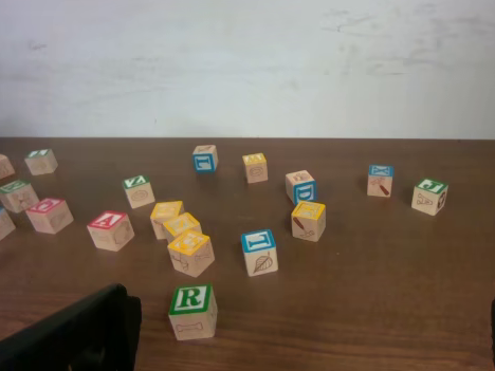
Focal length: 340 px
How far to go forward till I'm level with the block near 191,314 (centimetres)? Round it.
The along-axis distance from the fingertips to the block near 191,314 works out to 13 centimetres.
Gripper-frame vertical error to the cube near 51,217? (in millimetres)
The gripper's vertical error to the cube near 51,217, expressed in its own frame, is 137 millimetres down.
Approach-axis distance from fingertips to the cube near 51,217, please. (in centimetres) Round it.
Along where the gripper points, the separation between its tips and the cube near 51,217 is 27 centimetres.
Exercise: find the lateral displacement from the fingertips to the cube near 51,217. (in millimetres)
The sideways correction needed to align the end effector with the cube near 51,217 is 295 millimetres to the left.
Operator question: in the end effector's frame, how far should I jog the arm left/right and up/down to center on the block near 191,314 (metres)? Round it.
To line the gripper up with the block near 191,314 in its own frame, it should move 0.08 metres to the left and 0.14 metres down.
